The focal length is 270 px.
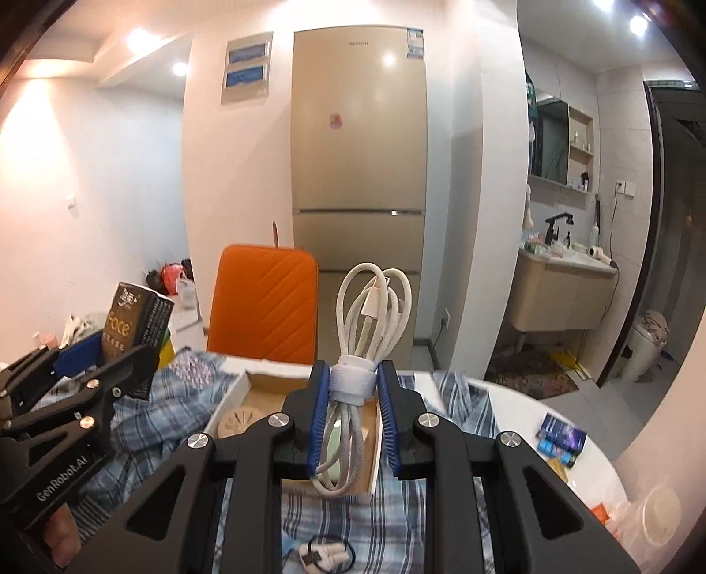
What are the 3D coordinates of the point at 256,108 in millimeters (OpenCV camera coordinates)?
(-563, -1107, 1232)

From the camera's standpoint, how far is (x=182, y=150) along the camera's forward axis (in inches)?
52.27

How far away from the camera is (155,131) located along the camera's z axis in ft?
6.688

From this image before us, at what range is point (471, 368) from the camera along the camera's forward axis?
1.372 m

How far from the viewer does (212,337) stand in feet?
2.563

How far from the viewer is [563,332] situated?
1.698 meters

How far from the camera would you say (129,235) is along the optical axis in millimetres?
2127

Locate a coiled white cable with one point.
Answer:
(369, 329)

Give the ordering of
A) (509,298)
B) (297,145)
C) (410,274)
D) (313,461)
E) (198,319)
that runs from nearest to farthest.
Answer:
(313,461), (297,145), (410,274), (509,298), (198,319)

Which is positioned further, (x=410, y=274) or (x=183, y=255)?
(x=183, y=255)

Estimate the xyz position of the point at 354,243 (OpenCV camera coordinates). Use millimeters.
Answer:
(7, -213, 1041)

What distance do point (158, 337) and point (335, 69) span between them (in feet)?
3.561

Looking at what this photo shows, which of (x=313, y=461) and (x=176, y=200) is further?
(x=176, y=200)

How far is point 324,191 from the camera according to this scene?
96.4 cm

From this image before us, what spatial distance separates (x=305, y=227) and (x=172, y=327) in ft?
5.686

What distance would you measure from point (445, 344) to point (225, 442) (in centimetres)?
151.8

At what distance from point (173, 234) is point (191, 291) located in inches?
46.65

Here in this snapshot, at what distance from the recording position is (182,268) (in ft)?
8.128
